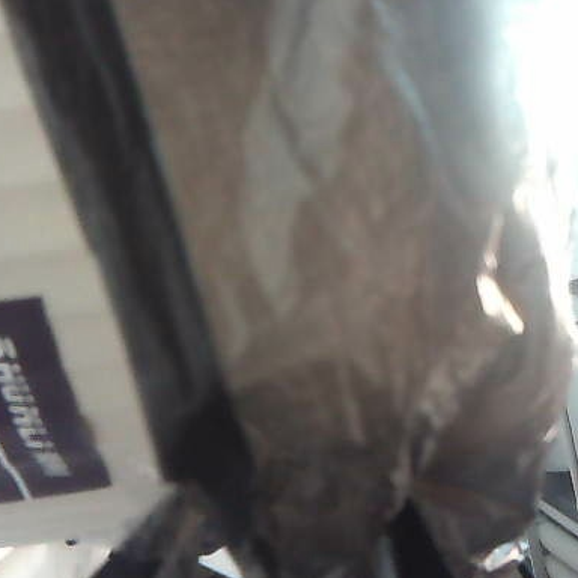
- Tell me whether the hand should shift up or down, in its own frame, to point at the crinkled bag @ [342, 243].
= up
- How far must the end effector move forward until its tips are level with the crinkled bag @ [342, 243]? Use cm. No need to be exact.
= 1
